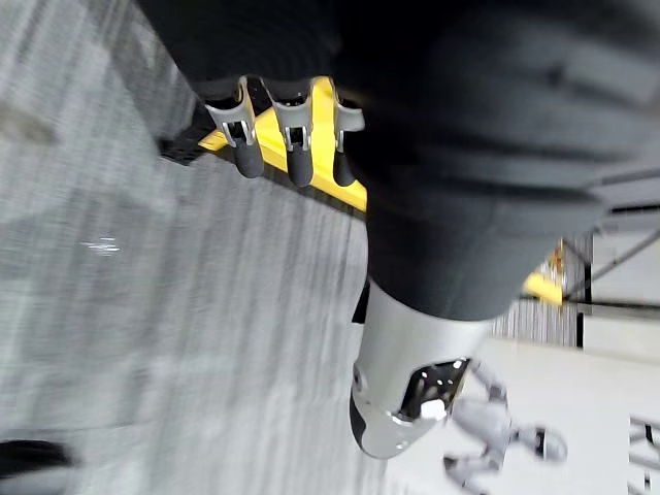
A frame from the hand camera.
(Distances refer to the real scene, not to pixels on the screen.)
(1) how far between pixel (226,350) and pixel (243,298)
No need to be exact. Tell me briefly.
Solution: Just about 10cm.
(2) Which is nearest the camera out of pixel (226,350) and pixel (323,245)? Tell me briefly.
Solution: That's pixel (226,350).
(3) Give the depth of pixel (190,264) relative to the camera. No need to be exact. Tell me briefly.
Solution: It's 55cm away.
(4) I'm trying to figure out how much farther back pixel (338,275) is than pixel (243,298). Any idea? No need to be exact. Tell me briefly.
Solution: Something like 19cm.
(5) Can you tell how far pixel (144,315) is from the camera? No need to be exact. Tell me briefly.
Solution: Pixel (144,315) sits about 50cm away.
(6) For this image, determine the depth of pixel (375,452). No need to be exact. Tell me briefly.
Solution: Somewhere near 15cm.
